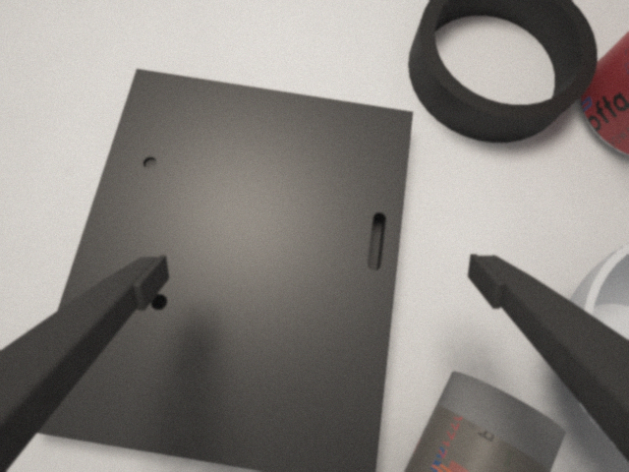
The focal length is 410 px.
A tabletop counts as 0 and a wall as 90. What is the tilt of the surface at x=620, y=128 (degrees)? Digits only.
90

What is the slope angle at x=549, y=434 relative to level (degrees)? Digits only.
25

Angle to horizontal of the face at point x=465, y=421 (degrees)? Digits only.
48

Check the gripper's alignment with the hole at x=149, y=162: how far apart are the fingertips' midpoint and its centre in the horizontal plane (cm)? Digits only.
10

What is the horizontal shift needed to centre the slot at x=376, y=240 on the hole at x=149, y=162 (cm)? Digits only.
11

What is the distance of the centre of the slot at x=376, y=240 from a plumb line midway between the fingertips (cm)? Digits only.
4

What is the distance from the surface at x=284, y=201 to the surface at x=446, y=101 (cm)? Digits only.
10

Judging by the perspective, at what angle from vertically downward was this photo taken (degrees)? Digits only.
16

